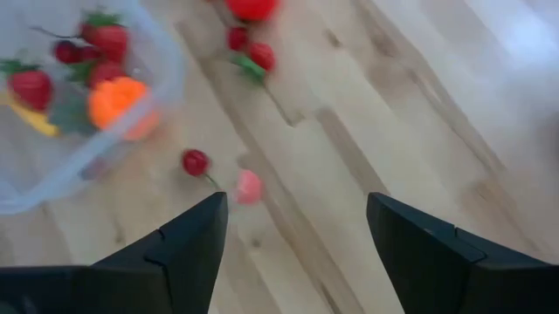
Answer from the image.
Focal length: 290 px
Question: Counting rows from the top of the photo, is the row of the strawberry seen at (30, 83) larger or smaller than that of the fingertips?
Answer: smaller

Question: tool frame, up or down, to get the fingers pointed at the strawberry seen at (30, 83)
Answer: up

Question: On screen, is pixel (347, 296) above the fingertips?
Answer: no

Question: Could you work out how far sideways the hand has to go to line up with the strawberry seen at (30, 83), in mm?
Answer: 229 mm to the left

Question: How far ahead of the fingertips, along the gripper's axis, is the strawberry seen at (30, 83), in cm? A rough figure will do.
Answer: 16 cm

